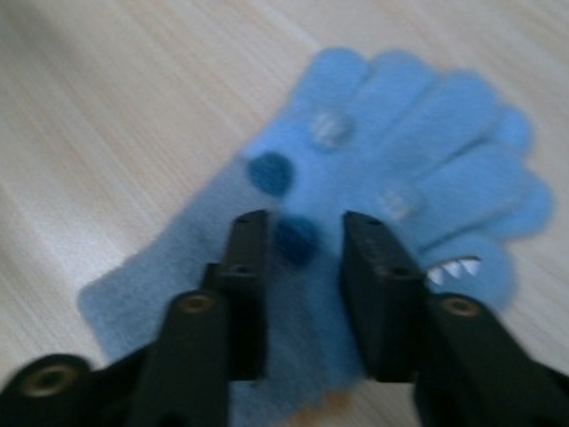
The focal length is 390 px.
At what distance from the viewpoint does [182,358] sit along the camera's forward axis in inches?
2.07

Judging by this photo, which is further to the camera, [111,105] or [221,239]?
[111,105]

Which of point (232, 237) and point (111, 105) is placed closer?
point (232, 237)

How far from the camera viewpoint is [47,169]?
0.466ft

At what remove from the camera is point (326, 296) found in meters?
0.087

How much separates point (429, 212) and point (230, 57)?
0.096 meters

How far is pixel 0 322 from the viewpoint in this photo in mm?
132

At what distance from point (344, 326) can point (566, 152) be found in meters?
0.101

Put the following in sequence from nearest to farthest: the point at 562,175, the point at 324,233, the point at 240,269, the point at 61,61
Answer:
the point at 240,269
the point at 324,233
the point at 562,175
the point at 61,61

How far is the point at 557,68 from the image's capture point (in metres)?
0.136

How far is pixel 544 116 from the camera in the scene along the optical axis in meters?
0.133

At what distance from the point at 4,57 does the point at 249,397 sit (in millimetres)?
166

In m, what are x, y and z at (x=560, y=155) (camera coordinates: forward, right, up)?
(0.130, 0.090, 0.019)

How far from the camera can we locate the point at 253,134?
13.9 cm

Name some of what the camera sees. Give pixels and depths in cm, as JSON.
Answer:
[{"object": "glove", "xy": [386, 168], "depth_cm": 9.4}]

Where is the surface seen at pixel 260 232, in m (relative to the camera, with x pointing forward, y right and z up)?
(0.080, -0.005, -0.004)

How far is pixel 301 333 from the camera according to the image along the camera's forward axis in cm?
8.4

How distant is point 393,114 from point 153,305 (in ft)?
0.246
